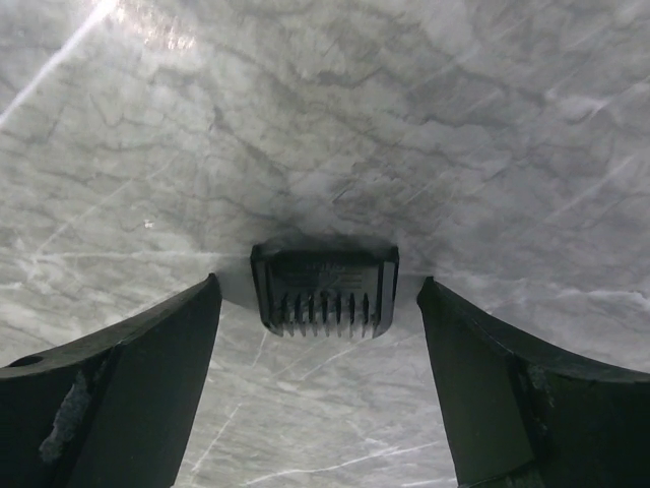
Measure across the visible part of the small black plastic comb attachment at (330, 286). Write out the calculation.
True size ≈ 4.9 cm
Endpoints: (254, 286), (395, 286)
Size in pixels = 395 − 254 = 141 px
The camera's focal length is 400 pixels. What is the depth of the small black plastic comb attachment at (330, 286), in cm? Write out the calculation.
Depth = focal length × true size / size in pixels = 400 × 4.9 / 141 = 13.9 cm
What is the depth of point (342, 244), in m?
0.138
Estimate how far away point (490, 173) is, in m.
0.121
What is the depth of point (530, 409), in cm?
6.7
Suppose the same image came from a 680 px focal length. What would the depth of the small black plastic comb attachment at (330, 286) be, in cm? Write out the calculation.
Depth = focal length × true size / size in pixels = 680 × 4.9 / 141 = 23.6 cm
